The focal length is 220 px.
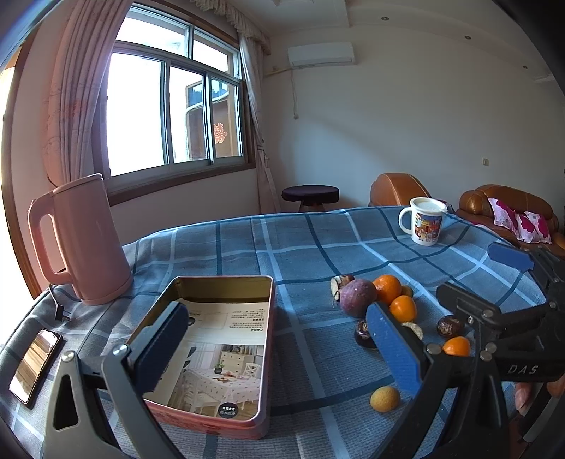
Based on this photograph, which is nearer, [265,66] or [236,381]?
[236,381]

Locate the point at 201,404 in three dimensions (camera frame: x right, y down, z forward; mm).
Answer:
(-70, 153, 152)

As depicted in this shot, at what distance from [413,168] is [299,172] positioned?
1.407 meters

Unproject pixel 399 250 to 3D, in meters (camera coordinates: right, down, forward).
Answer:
(0.272, 0.019, 0.422)

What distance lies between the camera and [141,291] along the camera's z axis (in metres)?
0.323

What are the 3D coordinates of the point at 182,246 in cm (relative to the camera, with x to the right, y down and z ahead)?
(-20.0, 1.0, 43.0)

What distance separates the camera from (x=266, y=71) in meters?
2.097

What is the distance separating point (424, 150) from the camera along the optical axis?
1.890 meters

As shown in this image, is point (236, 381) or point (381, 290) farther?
point (381, 290)

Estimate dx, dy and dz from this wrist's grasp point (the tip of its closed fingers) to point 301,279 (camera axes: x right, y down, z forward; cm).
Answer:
(4.1, 2.7, 21.7)

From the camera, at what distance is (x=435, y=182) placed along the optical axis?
196.8 centimetres

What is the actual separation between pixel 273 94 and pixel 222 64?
30.08 inches

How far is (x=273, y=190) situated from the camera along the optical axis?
97.72 inches

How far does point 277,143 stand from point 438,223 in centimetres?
242.5

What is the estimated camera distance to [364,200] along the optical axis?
2.404 metres

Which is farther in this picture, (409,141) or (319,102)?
(319,102)

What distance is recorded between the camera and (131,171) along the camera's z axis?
1031mm

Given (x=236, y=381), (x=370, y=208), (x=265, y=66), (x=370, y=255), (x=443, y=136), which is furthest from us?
(x=265, y=66)

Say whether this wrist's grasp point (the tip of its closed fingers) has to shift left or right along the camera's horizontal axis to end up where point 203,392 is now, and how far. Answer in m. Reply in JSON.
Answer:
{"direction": "left", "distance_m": 0.071}

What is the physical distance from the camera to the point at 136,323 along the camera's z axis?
25.1 cm

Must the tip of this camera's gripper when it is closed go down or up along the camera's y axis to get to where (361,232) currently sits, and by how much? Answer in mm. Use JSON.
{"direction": "up", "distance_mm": 56}

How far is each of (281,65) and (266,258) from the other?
274.5cm

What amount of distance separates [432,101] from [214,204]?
2676 mm

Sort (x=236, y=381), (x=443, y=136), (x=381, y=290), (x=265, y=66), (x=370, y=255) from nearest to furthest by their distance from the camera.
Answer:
(x=236, y=381)
(x=381, y=290)
(x=370, y=255)
(x=443, y=136)
(x=265, y=66)

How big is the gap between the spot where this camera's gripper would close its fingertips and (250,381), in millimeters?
117

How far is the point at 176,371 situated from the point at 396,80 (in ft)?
9.491

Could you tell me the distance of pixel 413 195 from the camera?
1172 millimetres
